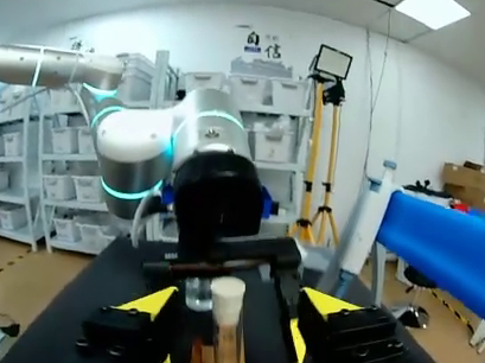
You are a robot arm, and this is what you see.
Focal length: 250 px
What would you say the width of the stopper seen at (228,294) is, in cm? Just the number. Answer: 1.9
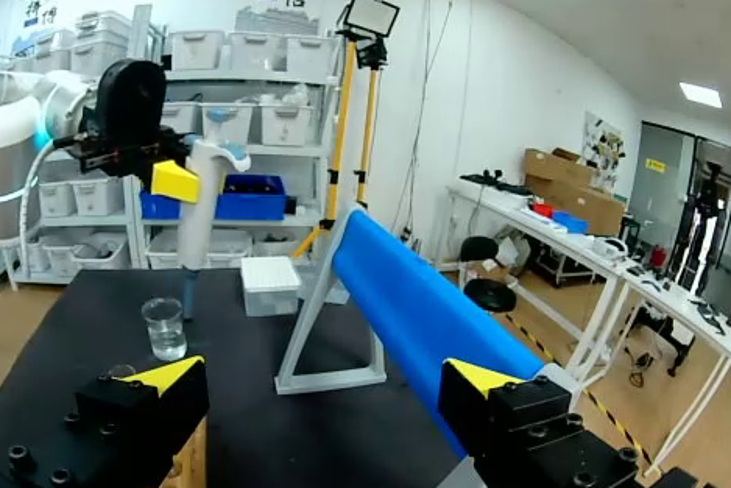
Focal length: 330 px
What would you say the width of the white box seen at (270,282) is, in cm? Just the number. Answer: 10.9
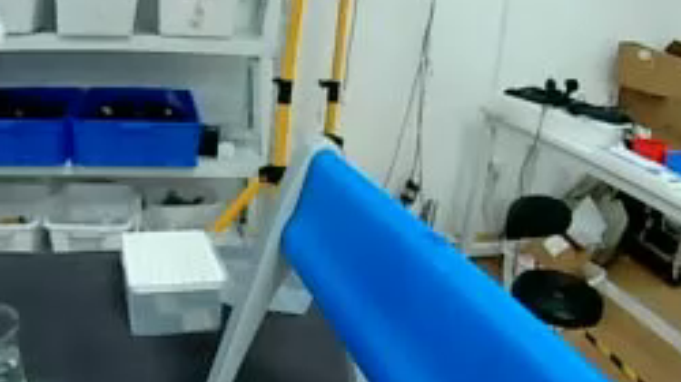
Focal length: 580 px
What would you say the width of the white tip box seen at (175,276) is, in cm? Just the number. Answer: 10.9
